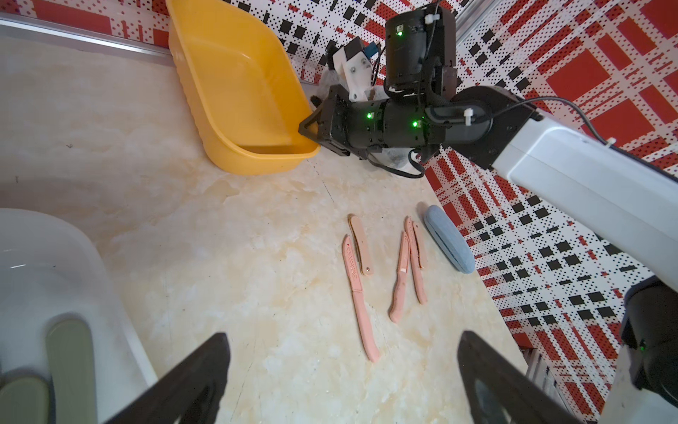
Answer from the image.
**How far sideways must you move the gripper to be aligned with the yellow storage box located at (249, 162), in cm? A rough figure will do. Positive means right.**
-11

**how much further forward from the fingertips to the yellow storage box located at (249, 162)
Answer in cm. A rough figure will do.**
22

